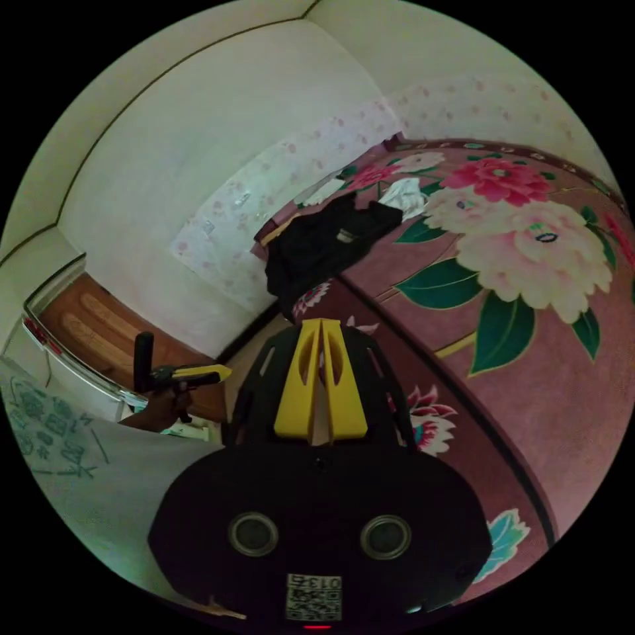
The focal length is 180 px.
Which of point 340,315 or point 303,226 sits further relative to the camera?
point 303,226

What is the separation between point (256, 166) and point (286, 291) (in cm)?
134.7

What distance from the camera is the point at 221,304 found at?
1904 mm

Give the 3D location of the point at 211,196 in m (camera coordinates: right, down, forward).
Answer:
(-0.912, -1.075, 1.205)

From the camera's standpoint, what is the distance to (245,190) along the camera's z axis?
4.171 ft

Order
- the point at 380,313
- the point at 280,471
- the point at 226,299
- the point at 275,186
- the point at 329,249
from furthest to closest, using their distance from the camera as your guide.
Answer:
1. the point at 226,299
2. the point at 275,186
3. the point at 329,249
4. the point at 380,313
5. the point at 280,471

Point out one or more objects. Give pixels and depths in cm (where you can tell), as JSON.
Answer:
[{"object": "pink floral bedspread", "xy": [529, 317]}, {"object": "brown wooden door", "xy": [99, 324]}, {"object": "small white cloth", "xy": [405, 195], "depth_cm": 61.3}]

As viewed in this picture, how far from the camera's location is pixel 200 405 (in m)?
1.670

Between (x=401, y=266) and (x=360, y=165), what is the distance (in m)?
1.540

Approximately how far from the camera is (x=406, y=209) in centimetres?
58.6

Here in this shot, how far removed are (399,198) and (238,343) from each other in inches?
94.37

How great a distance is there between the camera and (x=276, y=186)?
1328 millimetres

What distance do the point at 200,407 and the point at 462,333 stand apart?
2241mm

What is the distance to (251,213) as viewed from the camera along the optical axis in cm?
141.9

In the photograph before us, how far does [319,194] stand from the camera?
52.71 inches

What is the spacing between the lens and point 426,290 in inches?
15.33

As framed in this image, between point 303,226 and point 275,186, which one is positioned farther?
point 275,186

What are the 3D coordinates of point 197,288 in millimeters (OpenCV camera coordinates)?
(-1256, -363, 1668)
